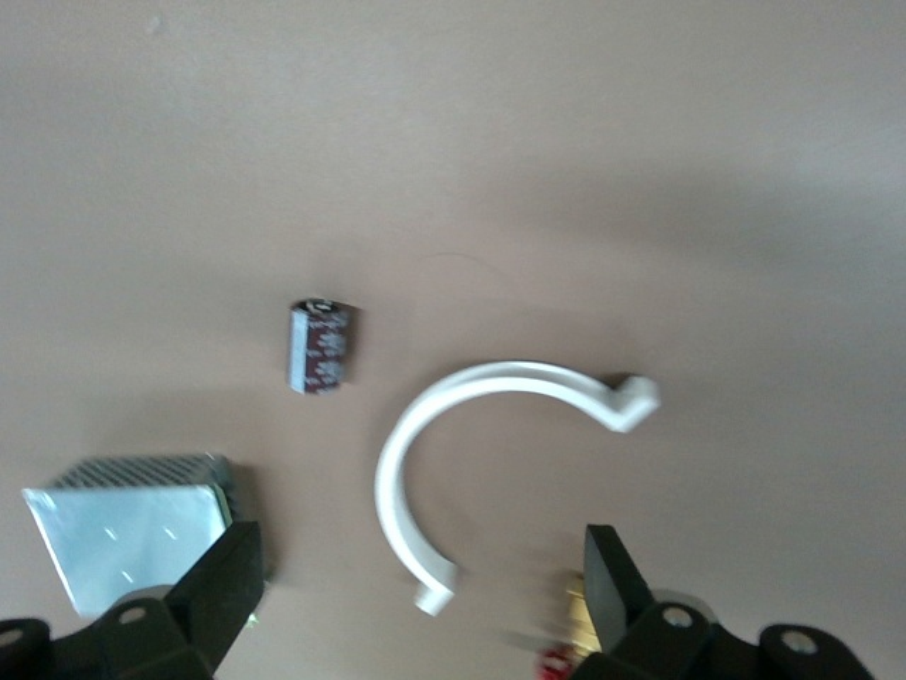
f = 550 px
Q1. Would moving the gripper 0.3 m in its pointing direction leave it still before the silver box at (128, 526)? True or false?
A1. false

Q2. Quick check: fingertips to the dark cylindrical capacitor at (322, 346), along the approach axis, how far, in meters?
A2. 0.14 m

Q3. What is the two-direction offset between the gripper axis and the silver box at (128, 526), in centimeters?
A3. left: 19 cm and down: 6 cm

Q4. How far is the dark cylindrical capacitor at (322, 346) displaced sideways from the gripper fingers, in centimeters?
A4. left: 6 cm

